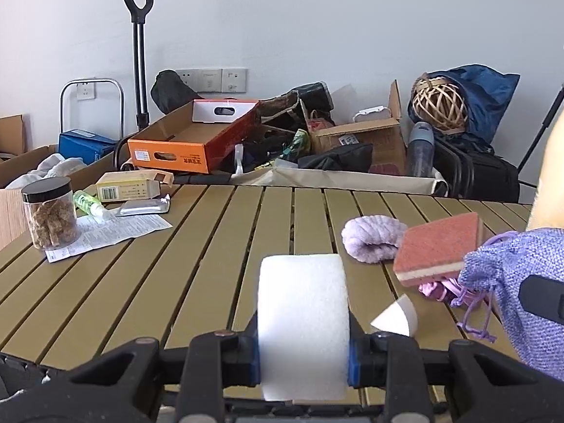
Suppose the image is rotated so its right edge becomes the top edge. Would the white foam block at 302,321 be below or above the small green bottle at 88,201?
above
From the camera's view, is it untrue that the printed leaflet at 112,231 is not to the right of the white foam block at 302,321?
no
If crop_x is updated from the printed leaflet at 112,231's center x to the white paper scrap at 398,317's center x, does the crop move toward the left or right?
right
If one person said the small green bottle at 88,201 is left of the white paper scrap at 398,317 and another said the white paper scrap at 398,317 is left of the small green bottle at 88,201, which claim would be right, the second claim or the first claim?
the first claim
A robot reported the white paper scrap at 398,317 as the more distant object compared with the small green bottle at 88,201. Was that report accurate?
no
